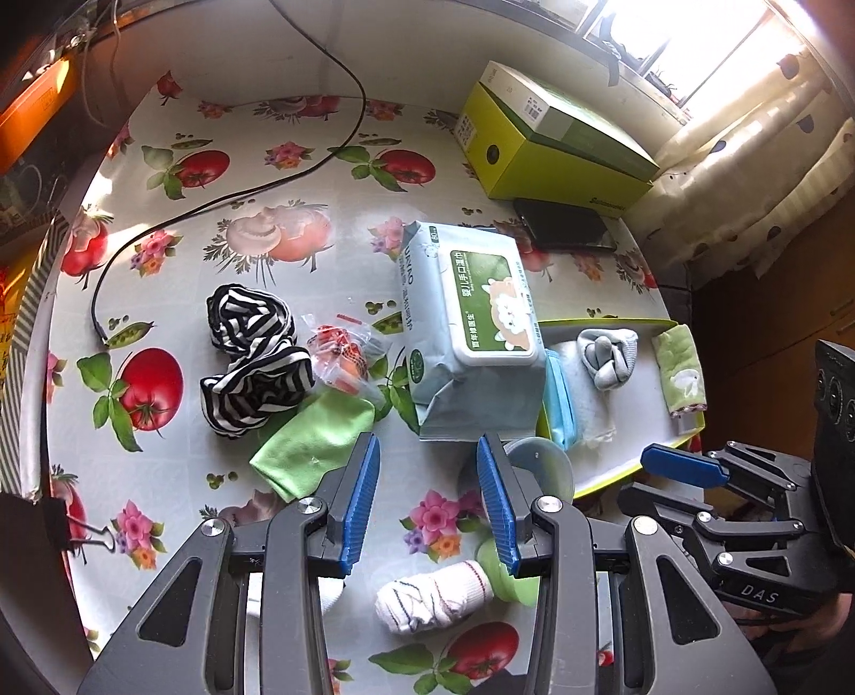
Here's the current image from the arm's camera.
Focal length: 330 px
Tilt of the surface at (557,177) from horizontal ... 89 deg
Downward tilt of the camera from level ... 63 deg
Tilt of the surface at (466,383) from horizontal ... 49 deg
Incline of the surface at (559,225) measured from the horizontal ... 1 deg
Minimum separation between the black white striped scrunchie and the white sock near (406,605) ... 13.3 centimeters
